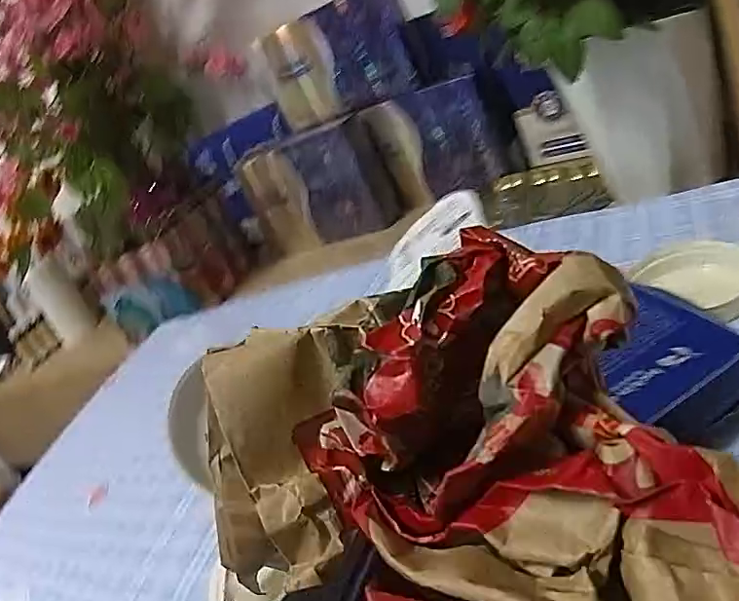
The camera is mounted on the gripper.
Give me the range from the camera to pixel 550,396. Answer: about 0.094m
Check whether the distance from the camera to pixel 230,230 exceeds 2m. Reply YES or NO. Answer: NO
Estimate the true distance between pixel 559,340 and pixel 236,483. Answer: about 0.092m
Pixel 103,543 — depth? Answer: about 0.402m
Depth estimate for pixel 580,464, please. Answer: about 0.088m
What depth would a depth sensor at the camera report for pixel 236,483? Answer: about 0.147m
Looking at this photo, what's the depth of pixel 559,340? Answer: about 0.098m
